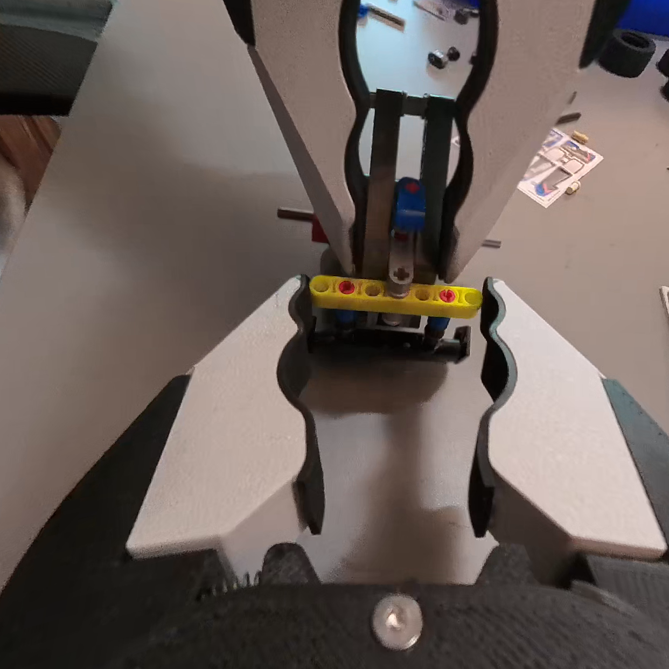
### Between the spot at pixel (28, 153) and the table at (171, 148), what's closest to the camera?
The table at (171, 148).

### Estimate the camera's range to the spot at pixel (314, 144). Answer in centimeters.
Roughly 10.3 cm.

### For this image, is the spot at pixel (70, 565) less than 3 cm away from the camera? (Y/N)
N.

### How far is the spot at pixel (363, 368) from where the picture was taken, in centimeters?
Roughly 18.9 cm.

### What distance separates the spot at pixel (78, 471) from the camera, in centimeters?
Roughly 16.5 cm.

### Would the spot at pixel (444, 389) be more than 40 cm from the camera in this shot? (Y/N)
N.

